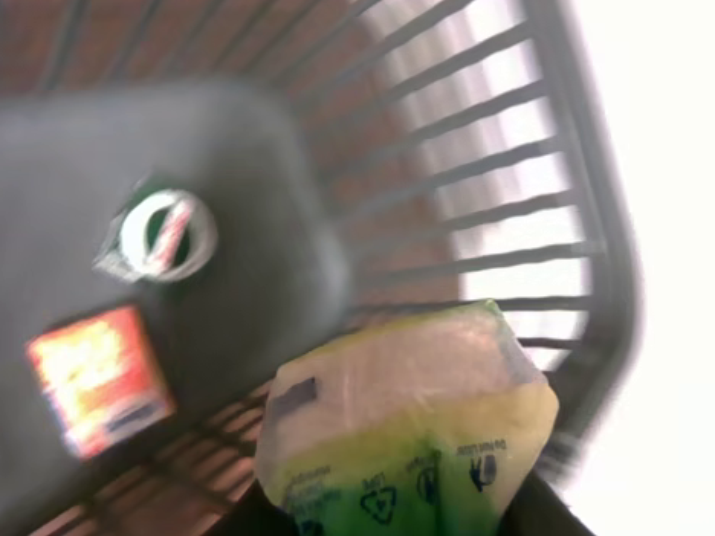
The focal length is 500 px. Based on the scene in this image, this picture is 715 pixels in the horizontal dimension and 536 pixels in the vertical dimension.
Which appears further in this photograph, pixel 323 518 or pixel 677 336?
pixel 677 336

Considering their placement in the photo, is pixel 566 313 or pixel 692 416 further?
pixel 692 416

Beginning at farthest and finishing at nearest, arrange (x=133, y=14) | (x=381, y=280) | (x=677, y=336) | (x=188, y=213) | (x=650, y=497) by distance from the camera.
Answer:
1. (x=650, y=497)
2. (x=677, y=336)
3. (x=381, y=280)
4. (x=188, y=213)
5. (x=133, y=14)

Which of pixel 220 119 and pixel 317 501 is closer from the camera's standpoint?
pixel 317 501

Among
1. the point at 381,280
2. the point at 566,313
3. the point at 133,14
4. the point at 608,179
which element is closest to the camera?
the point at 133,14

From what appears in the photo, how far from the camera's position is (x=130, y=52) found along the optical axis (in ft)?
0.984

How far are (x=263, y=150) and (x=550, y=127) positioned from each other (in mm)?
229

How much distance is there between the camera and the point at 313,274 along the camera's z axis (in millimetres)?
432

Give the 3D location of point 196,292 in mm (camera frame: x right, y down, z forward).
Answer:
(-116, 18, 365)

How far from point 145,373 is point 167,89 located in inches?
7.91

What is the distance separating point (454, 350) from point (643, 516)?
2.142 feet

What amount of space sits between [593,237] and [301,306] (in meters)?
0.233

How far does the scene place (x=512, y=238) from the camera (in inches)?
13.46

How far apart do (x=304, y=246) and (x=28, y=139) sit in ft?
0.668

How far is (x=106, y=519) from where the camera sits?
10.69 inches

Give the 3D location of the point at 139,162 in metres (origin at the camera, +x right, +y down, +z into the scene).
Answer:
(-0.150, -0.073, 0.352)

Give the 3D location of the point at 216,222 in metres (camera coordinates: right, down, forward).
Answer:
(-0.106, -0.035, 0.382)

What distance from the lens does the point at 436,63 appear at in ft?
1.089

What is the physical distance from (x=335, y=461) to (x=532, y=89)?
29.0 cm

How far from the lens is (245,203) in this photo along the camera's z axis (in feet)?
1.314

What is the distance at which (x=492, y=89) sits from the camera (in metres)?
0.315

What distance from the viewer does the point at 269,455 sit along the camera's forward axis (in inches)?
2.80

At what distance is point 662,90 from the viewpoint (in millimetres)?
411
